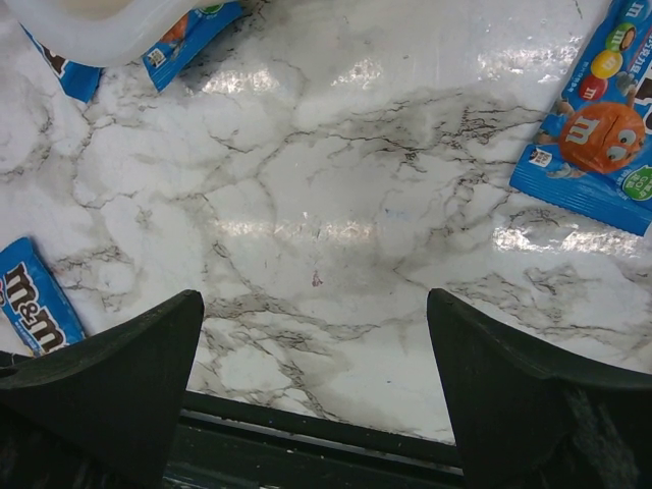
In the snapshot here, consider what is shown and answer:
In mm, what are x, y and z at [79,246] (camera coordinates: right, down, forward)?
(-190, 0, 303)

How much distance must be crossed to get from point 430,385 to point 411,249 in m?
0.092

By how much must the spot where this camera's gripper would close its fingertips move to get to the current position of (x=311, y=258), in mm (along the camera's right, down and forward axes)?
(-5, -12, 101)

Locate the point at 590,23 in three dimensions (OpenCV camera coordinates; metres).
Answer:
(0.116, -0.099, 0.175)

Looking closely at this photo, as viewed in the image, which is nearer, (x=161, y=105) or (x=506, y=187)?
(x=506, y=187)

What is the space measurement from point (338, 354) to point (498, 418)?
18.6cm

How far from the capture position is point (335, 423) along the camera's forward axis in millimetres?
288

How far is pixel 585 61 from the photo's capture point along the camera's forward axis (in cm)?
17.2

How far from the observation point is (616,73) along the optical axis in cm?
16.5

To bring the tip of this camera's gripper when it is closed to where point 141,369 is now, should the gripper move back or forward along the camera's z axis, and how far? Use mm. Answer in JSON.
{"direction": "back", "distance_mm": 48}

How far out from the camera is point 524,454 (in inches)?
2.97

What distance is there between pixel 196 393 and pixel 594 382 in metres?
0.313

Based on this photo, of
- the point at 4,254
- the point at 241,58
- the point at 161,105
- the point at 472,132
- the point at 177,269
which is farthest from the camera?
the point at 4,254

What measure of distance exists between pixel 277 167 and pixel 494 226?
0.417 feet

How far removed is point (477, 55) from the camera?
7.52 inches

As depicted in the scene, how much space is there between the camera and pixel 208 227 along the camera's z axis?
26.5 cm

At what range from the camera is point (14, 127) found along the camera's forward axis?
11.23 inches

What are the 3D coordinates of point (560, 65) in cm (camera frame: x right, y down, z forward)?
(10.7, -8.4, 18.3)

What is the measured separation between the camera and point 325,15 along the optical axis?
0.672 feet

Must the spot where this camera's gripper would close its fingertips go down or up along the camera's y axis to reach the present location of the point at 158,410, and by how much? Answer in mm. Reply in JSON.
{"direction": "down", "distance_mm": 26}

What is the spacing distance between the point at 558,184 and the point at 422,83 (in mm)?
83

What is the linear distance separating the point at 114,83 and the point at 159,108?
1.39 inches

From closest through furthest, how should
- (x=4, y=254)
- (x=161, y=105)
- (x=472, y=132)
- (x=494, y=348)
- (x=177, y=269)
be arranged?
(x=494, y=348)
(x=472, y=132)
(x=161, y=105)
(x=177, y=269)
(x=4, y=254)

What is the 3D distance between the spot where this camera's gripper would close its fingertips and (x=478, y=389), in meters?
0.068

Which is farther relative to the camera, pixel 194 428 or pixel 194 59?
pixel 194 428

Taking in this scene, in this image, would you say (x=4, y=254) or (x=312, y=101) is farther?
(x=4, y=254)

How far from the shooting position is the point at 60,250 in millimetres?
311
